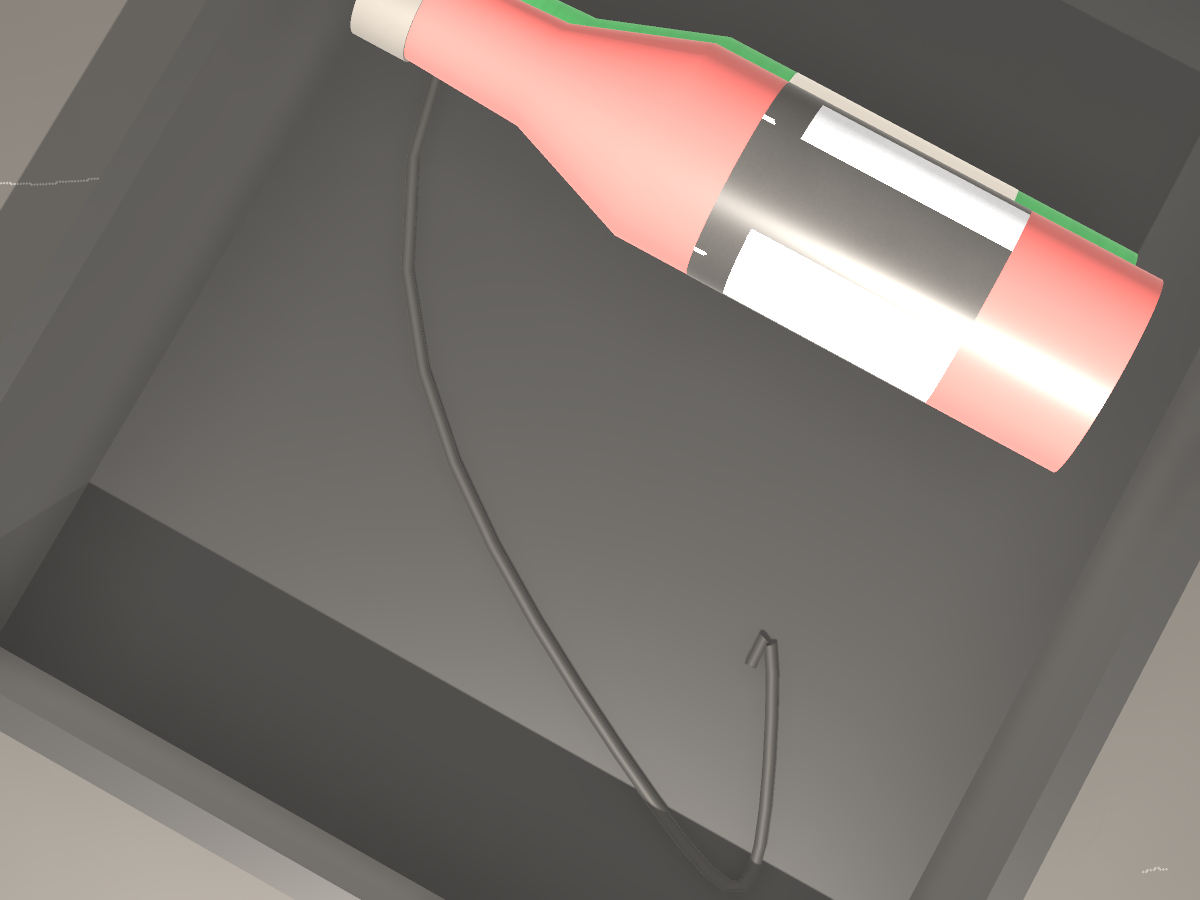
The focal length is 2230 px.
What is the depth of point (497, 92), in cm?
61.7
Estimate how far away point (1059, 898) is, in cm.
68.2
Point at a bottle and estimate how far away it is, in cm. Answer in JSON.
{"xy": [803, 214], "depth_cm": 59.0}
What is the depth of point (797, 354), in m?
0.702
